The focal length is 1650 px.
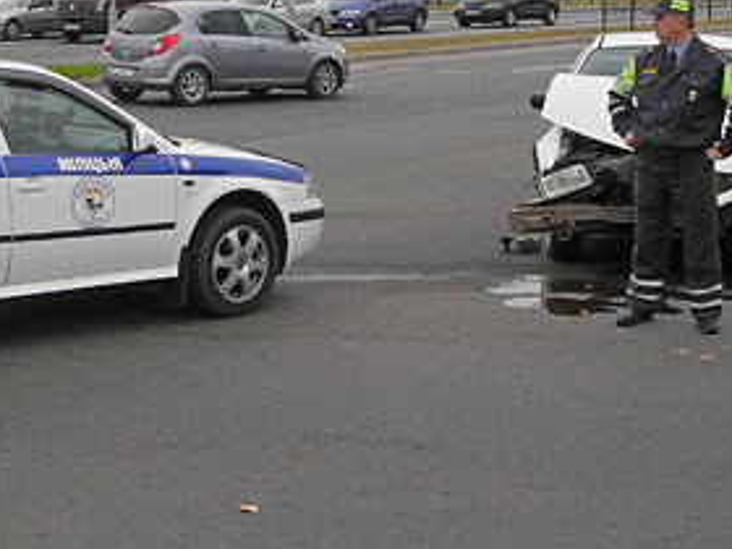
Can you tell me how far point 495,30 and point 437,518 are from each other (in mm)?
41291

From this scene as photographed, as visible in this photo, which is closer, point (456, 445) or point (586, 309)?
point (456, 445)

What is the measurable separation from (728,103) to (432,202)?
5.53 m

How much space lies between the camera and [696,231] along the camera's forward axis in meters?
8.64

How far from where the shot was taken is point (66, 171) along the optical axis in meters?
8.08

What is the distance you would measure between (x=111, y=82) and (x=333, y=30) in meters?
22.2

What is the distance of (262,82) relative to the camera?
958 inches

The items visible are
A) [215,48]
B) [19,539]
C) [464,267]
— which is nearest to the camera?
[19,539]

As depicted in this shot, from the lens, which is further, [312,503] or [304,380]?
[304,380]

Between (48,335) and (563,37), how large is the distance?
113ft

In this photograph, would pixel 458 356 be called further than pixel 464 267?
No

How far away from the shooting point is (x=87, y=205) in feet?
26.8

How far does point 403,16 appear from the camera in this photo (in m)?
46.0

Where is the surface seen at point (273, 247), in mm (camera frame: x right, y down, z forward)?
(-515, -153, 9139)

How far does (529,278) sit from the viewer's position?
1056 centimetres

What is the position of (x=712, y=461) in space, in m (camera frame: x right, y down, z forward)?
(1.32, 0.71, 6.46)

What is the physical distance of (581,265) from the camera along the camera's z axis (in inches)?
436

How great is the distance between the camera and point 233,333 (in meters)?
8.63

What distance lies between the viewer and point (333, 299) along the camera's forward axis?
9.69 meters

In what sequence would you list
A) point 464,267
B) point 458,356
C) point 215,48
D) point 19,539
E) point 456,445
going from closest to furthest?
point 19,539 < point 456,445 < point 458,356 < point 464,267 < point 215,48

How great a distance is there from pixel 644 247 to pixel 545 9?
39.9 metres

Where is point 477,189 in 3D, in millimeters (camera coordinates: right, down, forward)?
(982, -757, 14689)

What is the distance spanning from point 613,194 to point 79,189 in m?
3.67
